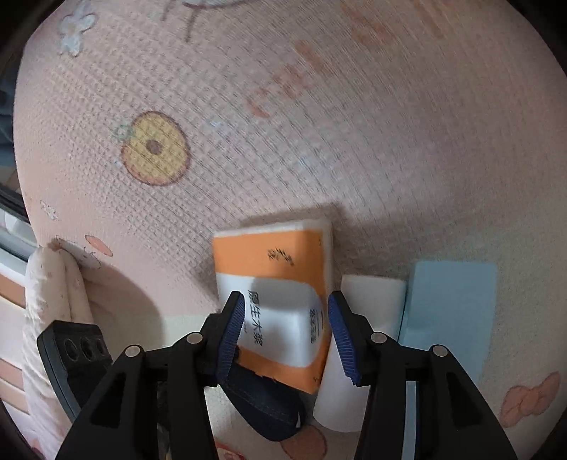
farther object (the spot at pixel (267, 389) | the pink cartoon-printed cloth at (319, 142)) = the spot at pixel (267, 389)
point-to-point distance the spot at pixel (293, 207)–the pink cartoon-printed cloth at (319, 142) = 5 cm
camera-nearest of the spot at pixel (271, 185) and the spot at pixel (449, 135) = the spot at pixel (449, 135)
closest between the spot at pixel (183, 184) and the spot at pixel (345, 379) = the spot at pixel (345, 379)
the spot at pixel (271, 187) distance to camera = 13 cm
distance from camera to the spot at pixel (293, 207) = 14 cm
